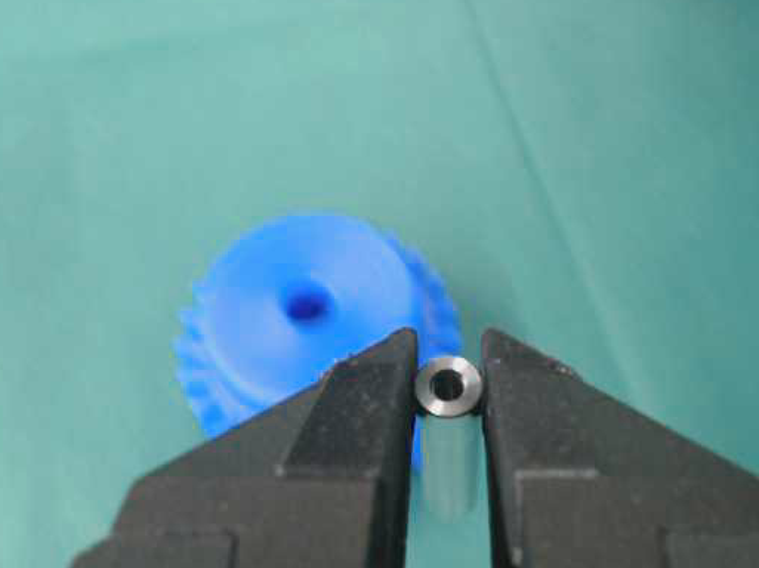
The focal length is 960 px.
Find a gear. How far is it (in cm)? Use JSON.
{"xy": [275, 327], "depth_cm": 25.4}
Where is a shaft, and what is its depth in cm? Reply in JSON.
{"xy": [447, 386], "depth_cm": 14.6}
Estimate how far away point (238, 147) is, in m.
0.347
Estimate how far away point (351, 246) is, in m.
0.268
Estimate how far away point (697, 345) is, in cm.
29.7
